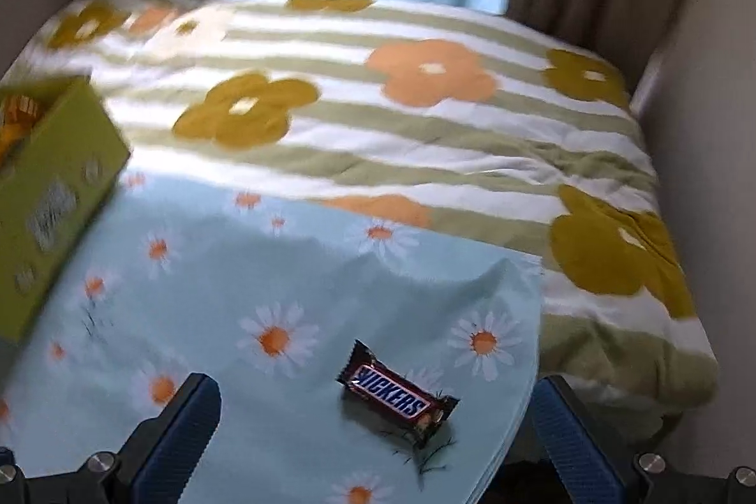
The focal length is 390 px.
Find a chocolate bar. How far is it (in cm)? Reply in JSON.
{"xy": [395, 397], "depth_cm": 24.1}
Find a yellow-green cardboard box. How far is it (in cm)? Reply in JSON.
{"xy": [47, 222], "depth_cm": 26.7}
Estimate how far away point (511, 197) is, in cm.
53.7
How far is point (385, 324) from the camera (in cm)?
28.4
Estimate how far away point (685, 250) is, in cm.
64.0
